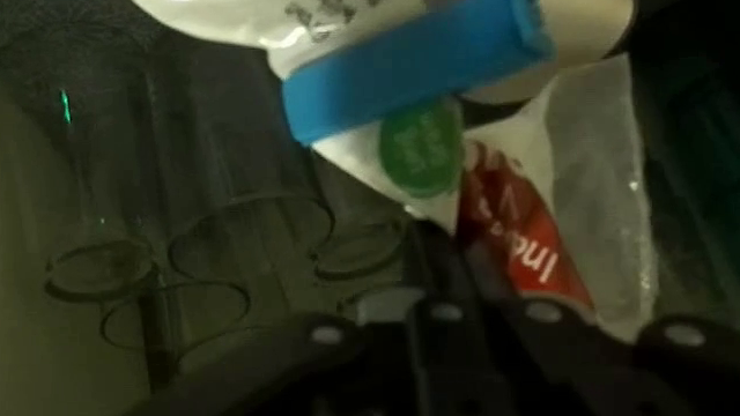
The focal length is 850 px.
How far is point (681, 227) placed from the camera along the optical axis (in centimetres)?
54.4

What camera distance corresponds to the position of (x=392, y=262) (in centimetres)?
50.0

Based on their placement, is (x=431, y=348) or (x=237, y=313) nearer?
(x=431, y=348)

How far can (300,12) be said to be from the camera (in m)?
0.142

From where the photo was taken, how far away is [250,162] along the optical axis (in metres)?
0.414

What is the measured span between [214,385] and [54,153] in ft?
1.320

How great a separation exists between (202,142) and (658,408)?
0.349 meters

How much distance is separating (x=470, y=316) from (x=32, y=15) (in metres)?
0.377

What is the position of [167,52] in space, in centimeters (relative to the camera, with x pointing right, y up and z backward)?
(-11.6, 8.9, -47.2)

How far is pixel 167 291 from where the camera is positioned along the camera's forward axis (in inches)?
17.43

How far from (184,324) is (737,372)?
1.356 feet

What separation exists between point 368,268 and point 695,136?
232mm

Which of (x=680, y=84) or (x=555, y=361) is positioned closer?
(x=555, y=361)

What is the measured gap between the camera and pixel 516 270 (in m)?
0.154

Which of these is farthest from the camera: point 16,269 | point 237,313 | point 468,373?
point 237,313

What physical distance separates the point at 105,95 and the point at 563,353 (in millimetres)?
394

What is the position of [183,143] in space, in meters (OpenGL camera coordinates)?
(-0.097, 0.033, -0.432)

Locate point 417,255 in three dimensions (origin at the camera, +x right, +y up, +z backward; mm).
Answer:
(8, -9, -156)

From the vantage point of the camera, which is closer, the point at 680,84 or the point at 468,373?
the point at 468,373

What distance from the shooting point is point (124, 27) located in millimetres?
460

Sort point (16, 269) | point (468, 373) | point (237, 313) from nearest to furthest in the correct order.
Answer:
point (468, 373)
point (16, 269)
point (237, 313)

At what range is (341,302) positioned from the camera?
512 mm

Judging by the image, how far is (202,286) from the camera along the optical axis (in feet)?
1.491
